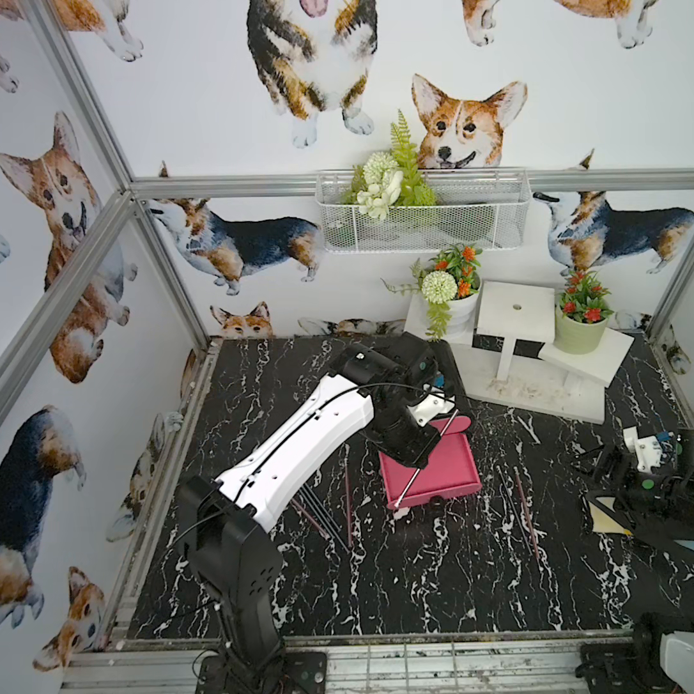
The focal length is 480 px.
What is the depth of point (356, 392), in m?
0.538
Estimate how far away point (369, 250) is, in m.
0.931
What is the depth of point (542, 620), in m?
0.810
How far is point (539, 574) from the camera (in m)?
0.859
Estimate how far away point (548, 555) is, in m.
0.879
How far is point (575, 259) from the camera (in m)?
1.119
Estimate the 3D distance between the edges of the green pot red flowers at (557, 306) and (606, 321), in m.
0.096
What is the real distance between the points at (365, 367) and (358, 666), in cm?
52.3
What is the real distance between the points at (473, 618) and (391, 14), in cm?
99.6
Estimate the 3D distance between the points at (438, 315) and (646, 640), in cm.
60.5
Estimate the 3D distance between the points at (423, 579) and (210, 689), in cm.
37.2
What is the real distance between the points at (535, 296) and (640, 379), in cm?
37.5
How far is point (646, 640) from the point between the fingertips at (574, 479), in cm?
23.8
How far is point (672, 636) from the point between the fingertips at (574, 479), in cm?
24.1
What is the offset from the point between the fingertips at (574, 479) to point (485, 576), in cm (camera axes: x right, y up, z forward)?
-13.0, -19.3, 8.6
